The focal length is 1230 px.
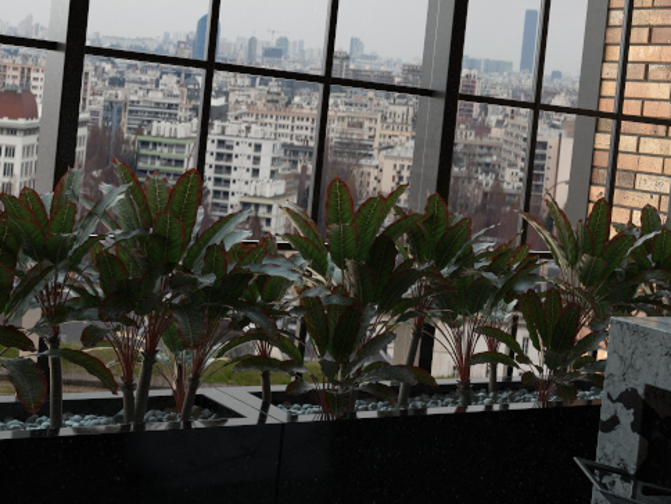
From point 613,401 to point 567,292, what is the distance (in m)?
1.55

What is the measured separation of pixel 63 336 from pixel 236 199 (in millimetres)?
622

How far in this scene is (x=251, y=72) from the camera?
11.6 ft

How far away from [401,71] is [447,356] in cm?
95

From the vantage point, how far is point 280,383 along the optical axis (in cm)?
374

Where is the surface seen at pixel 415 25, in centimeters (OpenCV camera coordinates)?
(25, -71, 382)

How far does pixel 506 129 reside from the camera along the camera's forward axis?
4.06 metres

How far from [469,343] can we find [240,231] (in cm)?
83

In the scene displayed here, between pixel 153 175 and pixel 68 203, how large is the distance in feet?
1.55

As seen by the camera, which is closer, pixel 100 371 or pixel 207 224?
pixel 100 371

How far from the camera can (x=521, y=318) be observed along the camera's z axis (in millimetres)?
3814

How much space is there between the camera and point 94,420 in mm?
3047

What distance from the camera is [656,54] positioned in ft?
14.4

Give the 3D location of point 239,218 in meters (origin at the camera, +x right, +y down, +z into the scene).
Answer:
(-0.24, -0.08, 3.04)

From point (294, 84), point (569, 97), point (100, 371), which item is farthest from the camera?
point (569, 97)

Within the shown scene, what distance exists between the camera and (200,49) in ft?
11.3

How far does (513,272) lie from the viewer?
137 inches

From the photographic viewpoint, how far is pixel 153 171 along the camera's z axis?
3423 millimetres

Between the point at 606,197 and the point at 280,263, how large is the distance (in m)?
1.68

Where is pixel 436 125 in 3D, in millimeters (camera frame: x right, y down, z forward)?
(317, -398, 3854)

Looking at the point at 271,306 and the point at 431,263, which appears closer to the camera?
the point at 271,306

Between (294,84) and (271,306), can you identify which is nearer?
(271,306)

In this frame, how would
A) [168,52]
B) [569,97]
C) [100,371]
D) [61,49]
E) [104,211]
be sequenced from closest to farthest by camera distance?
1. [100,371]
2. [104,211]
3. [61,49]
4. [168,52]
5. [569,97]
